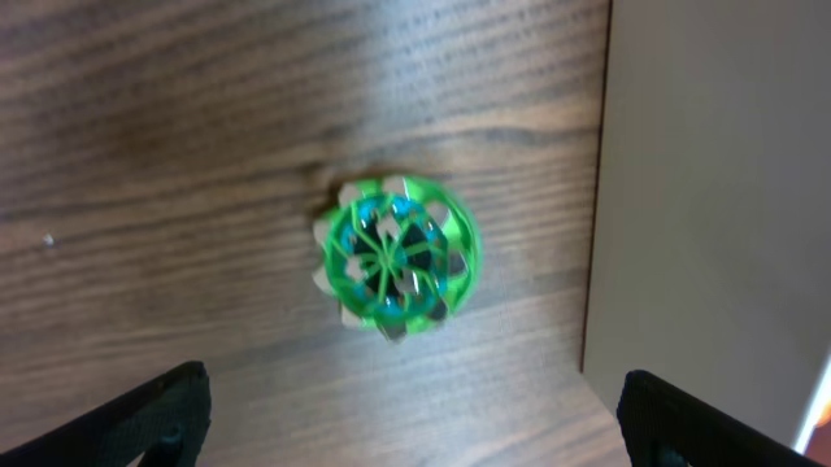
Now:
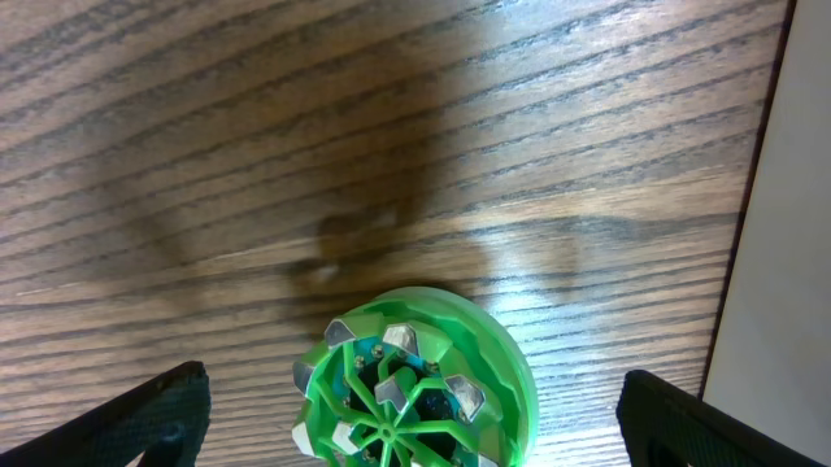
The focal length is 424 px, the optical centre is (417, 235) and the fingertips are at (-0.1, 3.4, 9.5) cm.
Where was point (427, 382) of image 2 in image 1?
[412, 219]
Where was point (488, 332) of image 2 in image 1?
[447, 193]
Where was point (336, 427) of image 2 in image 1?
[347, 264]
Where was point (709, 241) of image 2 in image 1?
[583, 147]
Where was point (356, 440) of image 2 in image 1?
[363, 268]
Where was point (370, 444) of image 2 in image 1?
[371, 275]
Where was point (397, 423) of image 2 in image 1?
[393, 250]
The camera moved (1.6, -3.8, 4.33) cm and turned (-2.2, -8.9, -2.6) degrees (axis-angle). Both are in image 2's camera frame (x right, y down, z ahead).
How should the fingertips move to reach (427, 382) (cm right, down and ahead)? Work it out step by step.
Match in image 1: (412, 219)
Lens distortion: small
With the camera's turn undone = (412, 219) rotated by (2.2, 8.9, 2.6) degrees = (479, 204)
Shift in y = 204 − 382 = -178 px
Pixels from centre = 204 − 235 = -31 px
Depth = (focal length × move down − pixels from centre × move ahead) / shift = (424 × (-3.8) − (-31) × 4.33) / (-178) = (-1611.2 − (-134.23)) / (-178) = -1476.97 / (-178) = 8.3 cm
Right of the camera = (x − centre x) × depth / focal length = (427 − 417) × 8.3 / 424 = 0.2 cm
Down from the camera = (y − centre y) × depth / focal length = (382 − 235) × 8.3 / 424 = 2.9 cm
From the fingertips = (right, down, depth) − fingertips = (0.2, 2.9, 8.3) − (-0.1, 3.4, 9.5) = (0.3, -0.5, -1.2) cm
Between the fingers? yes
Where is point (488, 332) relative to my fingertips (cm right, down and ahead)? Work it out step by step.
Match in image 1: (447, 193)
Lens distortion: small
With the camera's turn undone = (447, 193) rotated by (2.2, 8.9, 2.6) degrees = (517, 178)
Shift in y = 178 − 332 = -154 px
Pixels from centre = 178 − 235 = -57 px
Depth = (focal length × move down − pixels from centre × move ahead) / shift = (424 × (-3.8) − (-57) × 4.33) / (-154) = (-1611.2 − (-246.81)) / (-154) = -1364.39 / (-154) = 8.9 cm
Right of the camera = (x − centre x) × depth / focal length = (488 − 417) × 8.9 / 424 = 1.5 cm
Down from the camera = (y − centre y) × depth / focal length = (332 − 235) × 8.9 / 424 = 2.0 cm
From the fingertips = (right, down, depth) − fingertips = (1.5, 2.0, 8.9) − (-0.1, 3.4, 9.5) = (1.6, -1.4, -0.6) cm
Between the fingers? maybe
